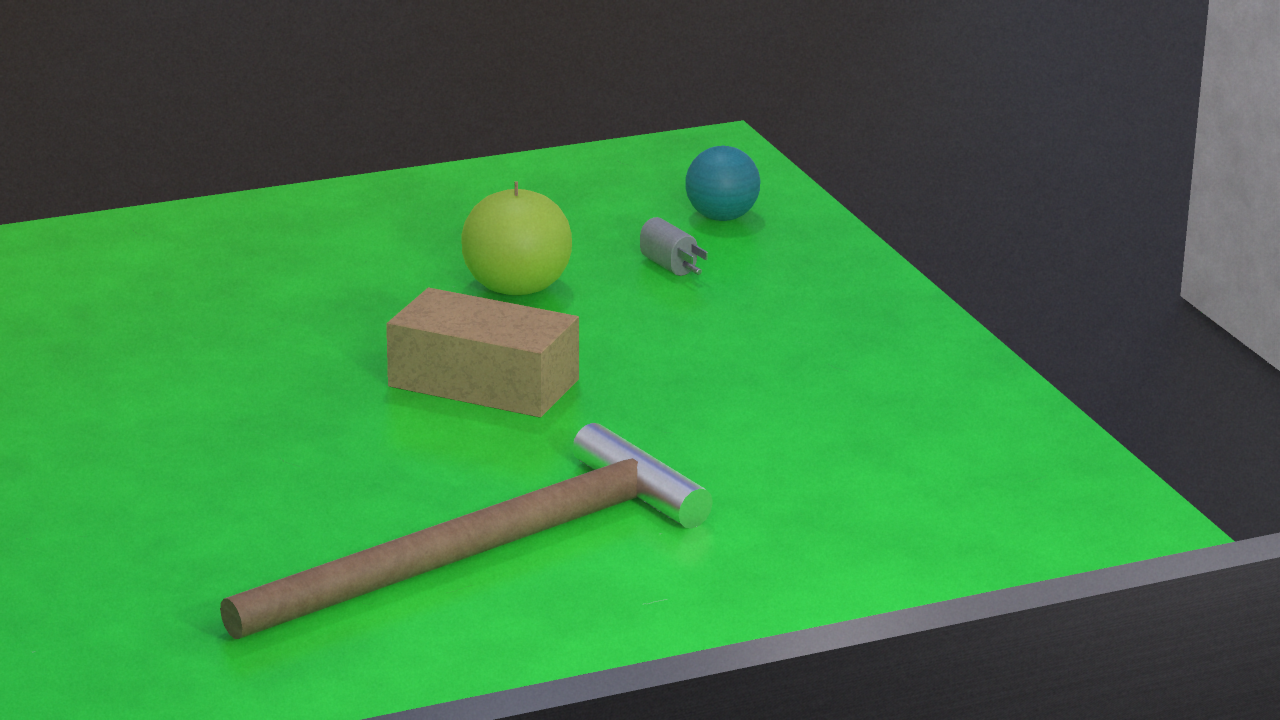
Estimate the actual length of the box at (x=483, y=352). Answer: 0.13 metres.
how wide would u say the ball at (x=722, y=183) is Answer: 0.05 metres.
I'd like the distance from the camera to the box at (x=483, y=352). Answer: 2.06 metres.
